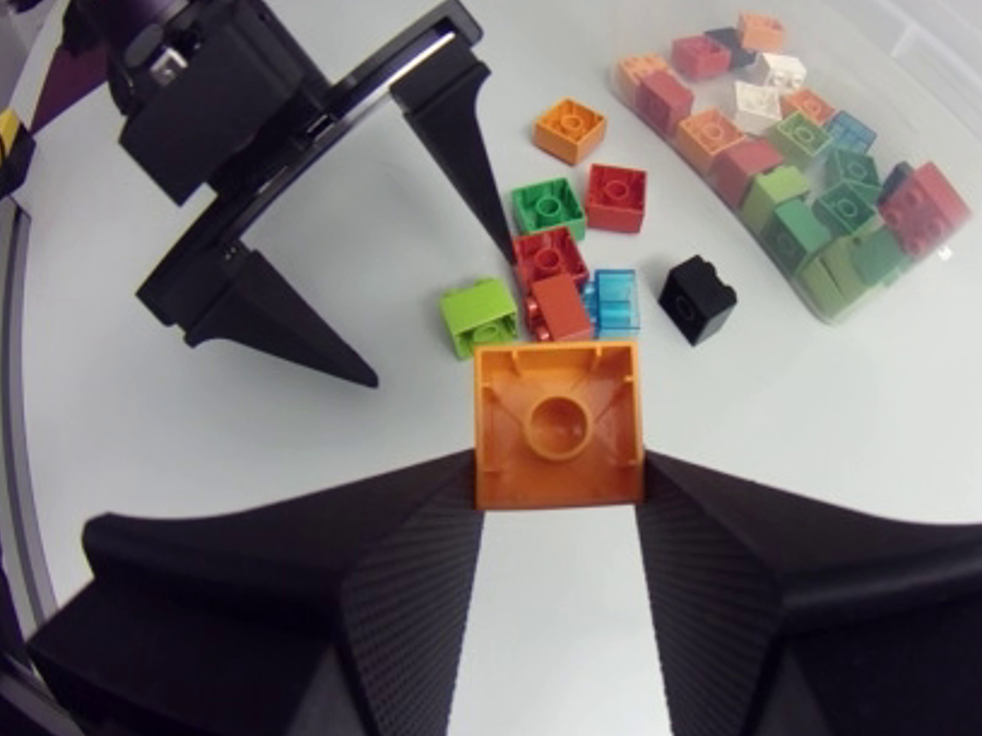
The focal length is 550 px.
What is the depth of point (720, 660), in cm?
5.6
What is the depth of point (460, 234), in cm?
29.9
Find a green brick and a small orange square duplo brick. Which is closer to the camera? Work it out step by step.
Green brick: at (480, 311), depth ≈ 24.3 cm
Small orange square duplo brick: at (559, 422), depth ≈ 9.9 cm
Depths: 9.9 < 24.3
Answer: small orange square duplo brick
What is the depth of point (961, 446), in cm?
25.3
